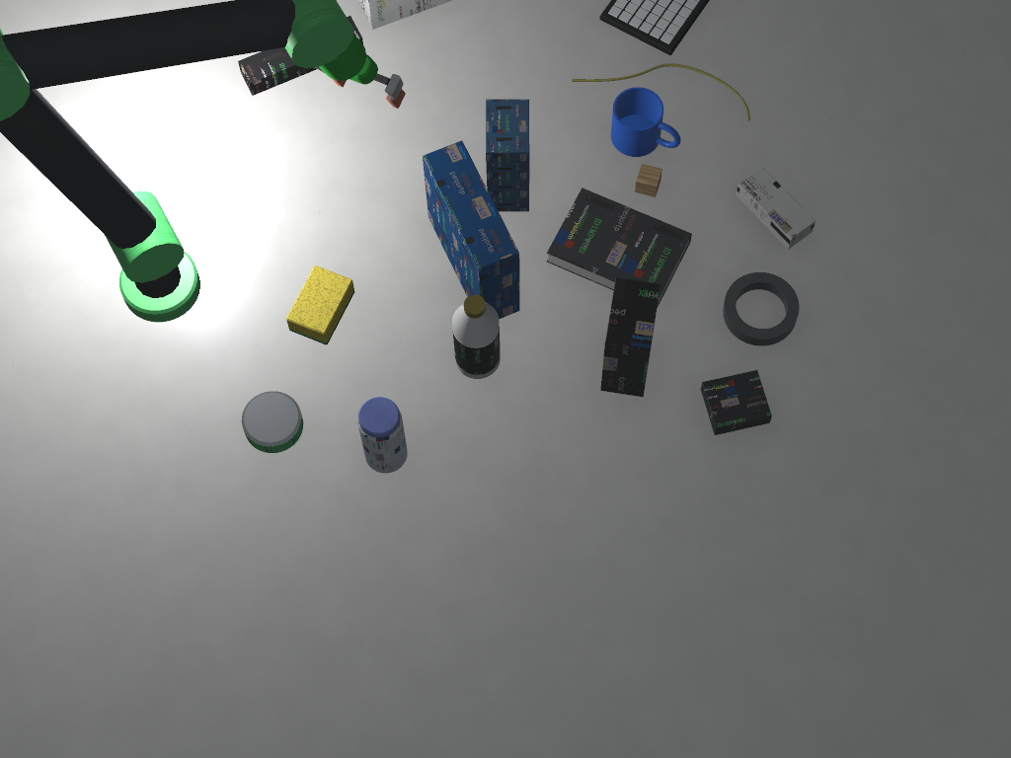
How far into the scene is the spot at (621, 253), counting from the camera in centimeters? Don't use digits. two hundred seventy-two centimetres
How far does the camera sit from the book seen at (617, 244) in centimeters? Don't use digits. two hundred seventy-two centimetres
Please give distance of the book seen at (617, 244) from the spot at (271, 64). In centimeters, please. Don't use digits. sixty-two centimetres
